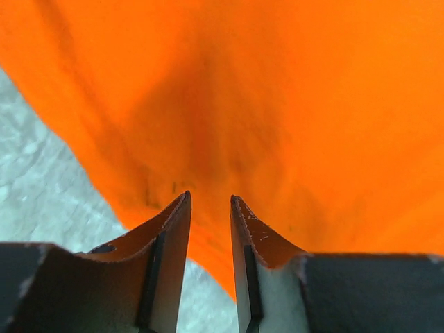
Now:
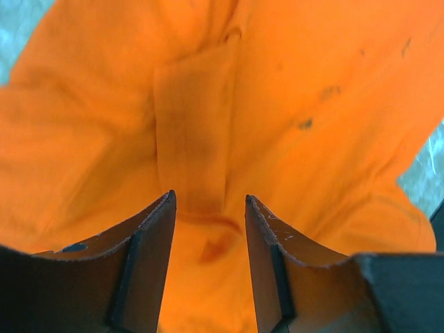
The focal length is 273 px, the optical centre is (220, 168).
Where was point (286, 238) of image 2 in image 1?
on the gripper
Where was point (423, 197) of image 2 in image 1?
out of view
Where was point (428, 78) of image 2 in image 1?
out of view
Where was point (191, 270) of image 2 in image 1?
hidden
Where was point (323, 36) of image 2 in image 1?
out of view
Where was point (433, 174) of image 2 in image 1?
out of view
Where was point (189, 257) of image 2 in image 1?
hidden
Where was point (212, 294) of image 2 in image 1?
hidden
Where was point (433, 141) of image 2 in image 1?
out of view
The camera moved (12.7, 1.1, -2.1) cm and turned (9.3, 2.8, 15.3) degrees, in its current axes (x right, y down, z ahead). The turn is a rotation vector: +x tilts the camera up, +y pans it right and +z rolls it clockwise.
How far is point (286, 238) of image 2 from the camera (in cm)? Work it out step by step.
In image 1: it moves with the camera, so can't triangulate
Depth ≈ 8.6 cm
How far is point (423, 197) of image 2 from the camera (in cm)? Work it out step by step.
In image 1: out of view, so can't triangulate
Depth ≈ 27.4 cm
